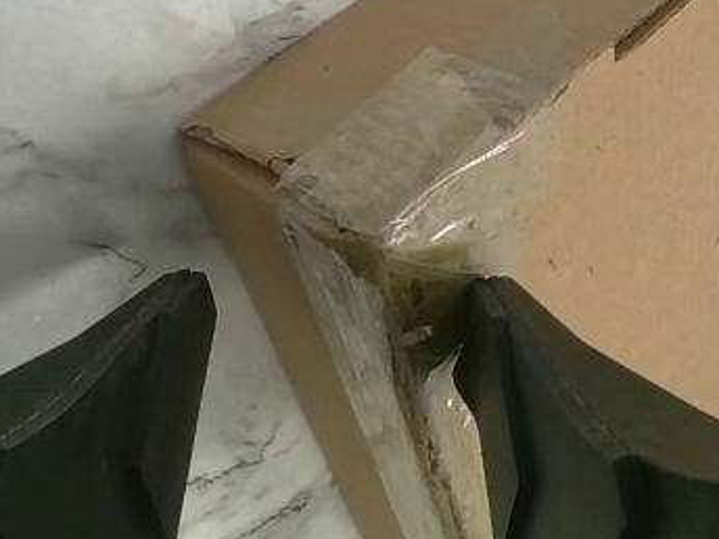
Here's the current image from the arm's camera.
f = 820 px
| distance camera to point (506, 285) | 13 cm. |
| distance camera to point (235, 322) | 19 cm. |
| distance camera to point (36, 339) | 16 cm. |
| distance camera to point (345, 446) | 21 cm. |
